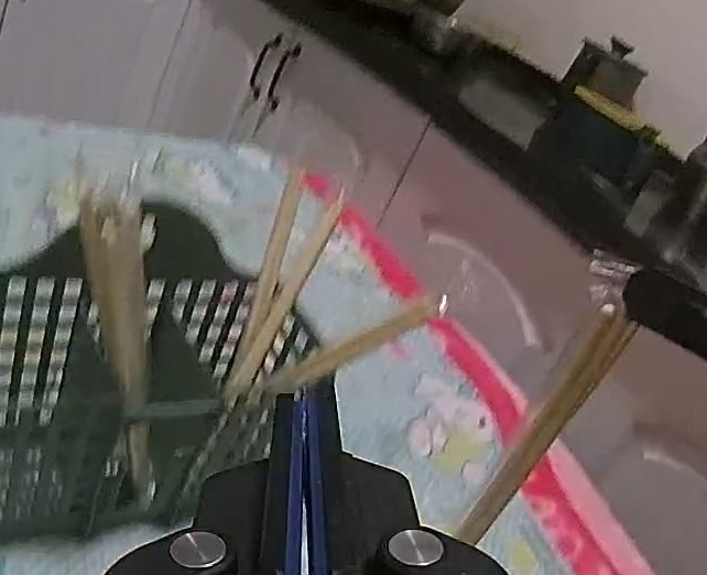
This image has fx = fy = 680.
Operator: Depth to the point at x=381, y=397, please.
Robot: ~20.8 inches
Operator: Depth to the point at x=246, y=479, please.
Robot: ~3.7 inches
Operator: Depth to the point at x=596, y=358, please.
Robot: ~8.5 inches
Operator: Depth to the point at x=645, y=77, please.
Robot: ~44.0 inches
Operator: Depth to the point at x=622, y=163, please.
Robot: ~31.6 inches
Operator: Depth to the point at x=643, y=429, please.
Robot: ~25.0 inches
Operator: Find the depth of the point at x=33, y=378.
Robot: ~12.8 inches
